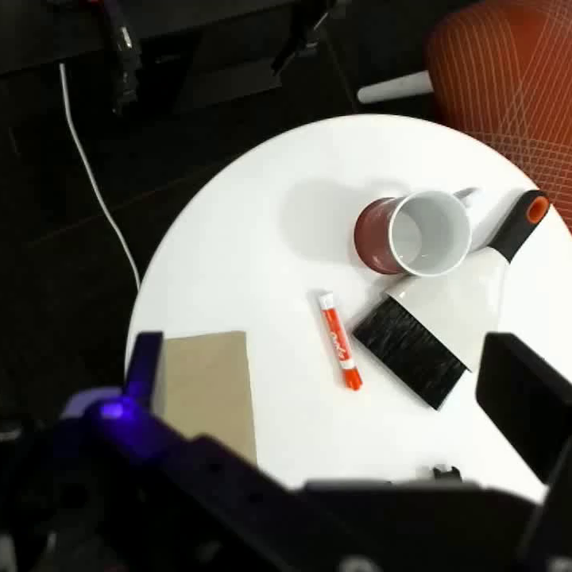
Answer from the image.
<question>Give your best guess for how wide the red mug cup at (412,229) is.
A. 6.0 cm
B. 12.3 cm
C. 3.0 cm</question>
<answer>B</answer>
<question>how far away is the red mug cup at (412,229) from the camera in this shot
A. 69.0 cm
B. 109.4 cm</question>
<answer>A</answer>
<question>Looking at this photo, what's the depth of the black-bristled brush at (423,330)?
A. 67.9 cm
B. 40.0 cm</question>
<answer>A</answer>
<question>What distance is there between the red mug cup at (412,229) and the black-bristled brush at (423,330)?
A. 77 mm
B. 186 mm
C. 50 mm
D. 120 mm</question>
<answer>D</answer>
